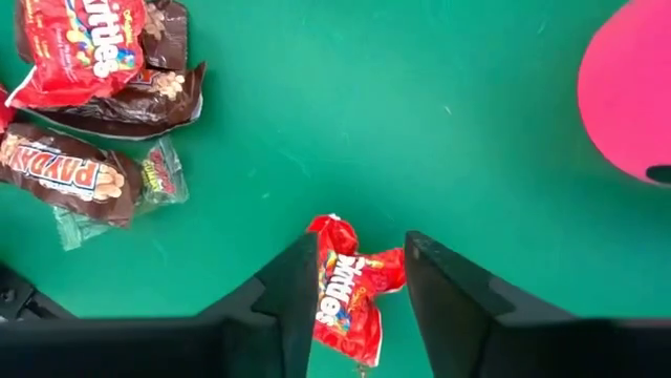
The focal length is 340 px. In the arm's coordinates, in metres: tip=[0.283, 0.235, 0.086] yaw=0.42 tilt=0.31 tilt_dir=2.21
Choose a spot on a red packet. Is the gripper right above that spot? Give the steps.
Red packet: pixel (351, 294)
Spot straight below the gripper: (363, 211)
Offset right in the image ≈ -0.005 m
Offset up in the image ≈ -0.039 m
Image right, in the arm's axes = (cos(yaw), sin(yaw)) = (cos(0.42), sin(0.42)) = (0.913, 0.408)
Image up, in the arm's axes = (-sin(yaw), cos(yaw)) = (-0.408, 0.913)
Move = offset right × image right + offset up × image up = -0.005 × (0.913, 0.408) + (-0.039) × (-0.408, 0.913) = (0.011, -0.038) m
New position = tip + move = (0.283, 0.235) + (0.011, -0.038) = (0.294, 0.197) m
Distance to move = √(0.011² + (-0.038)²) = 0.040 m
Lined up (within 0.02 m)? 0.040 ≥ 0.02, so no
